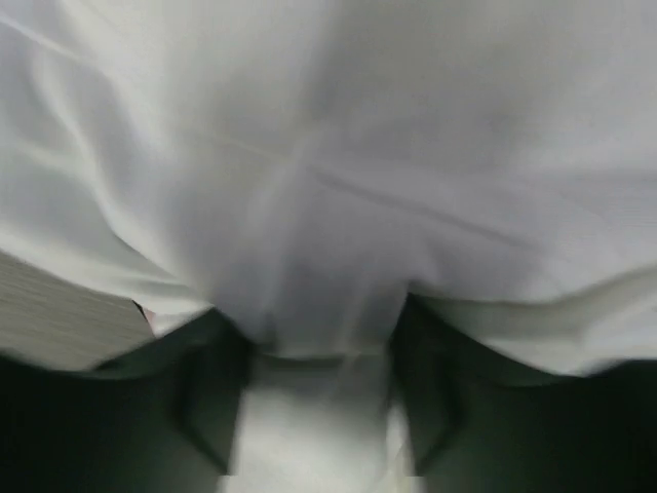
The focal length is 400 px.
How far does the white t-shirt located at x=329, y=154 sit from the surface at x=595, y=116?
74 millimetres
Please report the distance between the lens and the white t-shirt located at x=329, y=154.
114 millimetres
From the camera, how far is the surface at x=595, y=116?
109 millimetres
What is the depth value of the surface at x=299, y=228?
119 millimetres
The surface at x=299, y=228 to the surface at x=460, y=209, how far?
48 millimetres
